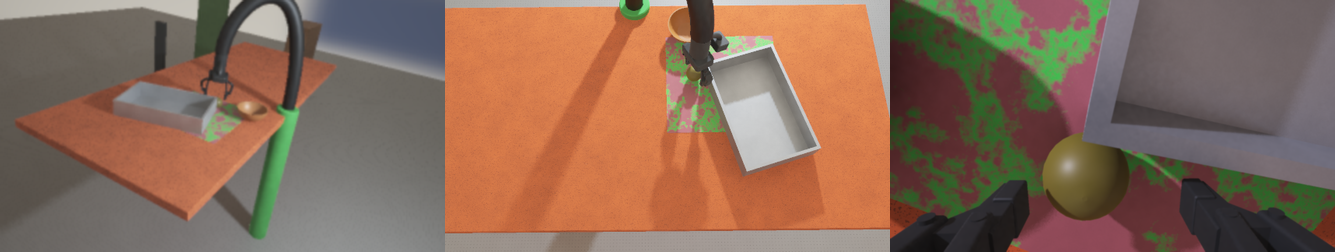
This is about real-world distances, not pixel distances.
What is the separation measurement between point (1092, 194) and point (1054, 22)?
0.282 feet

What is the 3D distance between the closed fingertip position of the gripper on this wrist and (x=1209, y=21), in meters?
0.10

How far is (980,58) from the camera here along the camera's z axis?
0.396 feet

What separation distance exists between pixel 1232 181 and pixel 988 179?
150 millimetres

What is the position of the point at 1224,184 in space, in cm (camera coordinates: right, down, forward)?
(7.1, 3.7, 15.0)

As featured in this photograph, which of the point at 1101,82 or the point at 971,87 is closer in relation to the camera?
the point at 1101,82

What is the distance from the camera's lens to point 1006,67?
4.84 inches

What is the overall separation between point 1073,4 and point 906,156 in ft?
0.41

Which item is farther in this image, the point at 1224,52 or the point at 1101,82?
the point at 1224,52

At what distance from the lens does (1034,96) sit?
0.13 meters

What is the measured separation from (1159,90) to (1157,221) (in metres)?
0.09

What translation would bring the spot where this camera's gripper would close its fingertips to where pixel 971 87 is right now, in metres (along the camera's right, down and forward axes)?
(-0.071, -0.051, 0.023)

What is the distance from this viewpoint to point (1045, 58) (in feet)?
0.40

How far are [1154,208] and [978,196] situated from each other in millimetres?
108

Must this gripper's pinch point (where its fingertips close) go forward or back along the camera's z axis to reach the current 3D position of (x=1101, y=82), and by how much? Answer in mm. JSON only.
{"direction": "back", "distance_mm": 29}

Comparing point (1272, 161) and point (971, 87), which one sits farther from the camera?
point (971, 87)

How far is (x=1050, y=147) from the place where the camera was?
0.14 metres

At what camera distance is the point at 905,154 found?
5.18 inches

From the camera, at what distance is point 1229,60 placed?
0.414 feet

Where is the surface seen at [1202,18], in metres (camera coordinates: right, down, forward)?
(0.045, -0.055, 0.120)

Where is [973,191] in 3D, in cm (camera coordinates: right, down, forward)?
(-8.2, 3.9, 14.0)

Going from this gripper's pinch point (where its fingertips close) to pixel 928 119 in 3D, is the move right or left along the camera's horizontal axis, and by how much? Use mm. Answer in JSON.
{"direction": "left", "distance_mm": 96}

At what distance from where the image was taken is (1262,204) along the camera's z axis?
156mm

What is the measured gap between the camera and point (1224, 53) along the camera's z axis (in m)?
0.12
